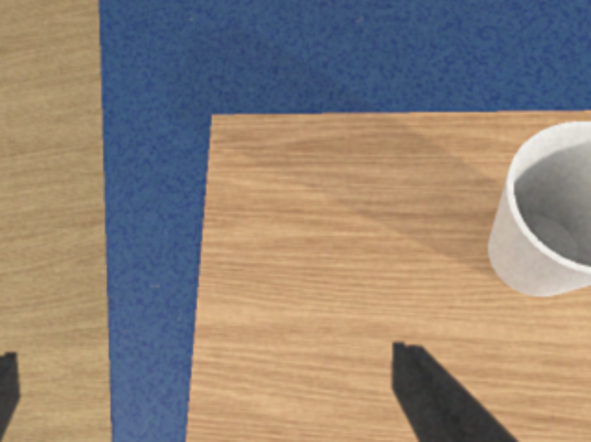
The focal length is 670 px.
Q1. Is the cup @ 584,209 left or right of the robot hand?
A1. Right.

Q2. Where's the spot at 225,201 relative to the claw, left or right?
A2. Right.

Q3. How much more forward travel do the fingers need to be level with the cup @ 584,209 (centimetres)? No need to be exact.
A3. 27 centimeters.

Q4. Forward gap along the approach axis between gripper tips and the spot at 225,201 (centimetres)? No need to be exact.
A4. 35 centimeters.

